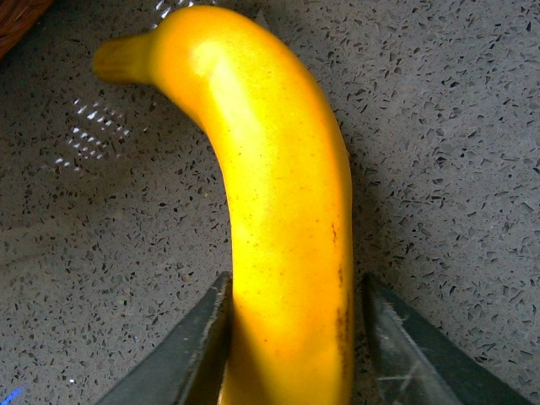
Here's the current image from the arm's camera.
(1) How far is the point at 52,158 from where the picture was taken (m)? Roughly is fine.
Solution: roughly 0.14 m
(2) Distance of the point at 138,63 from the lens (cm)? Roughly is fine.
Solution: roughly 11 cm
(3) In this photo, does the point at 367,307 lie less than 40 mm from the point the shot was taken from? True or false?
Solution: false
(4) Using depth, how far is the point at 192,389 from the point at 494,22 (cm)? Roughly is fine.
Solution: roughly 14 cm
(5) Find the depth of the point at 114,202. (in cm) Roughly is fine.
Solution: roughly 13 cm
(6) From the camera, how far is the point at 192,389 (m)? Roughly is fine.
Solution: roughly 0.06 m
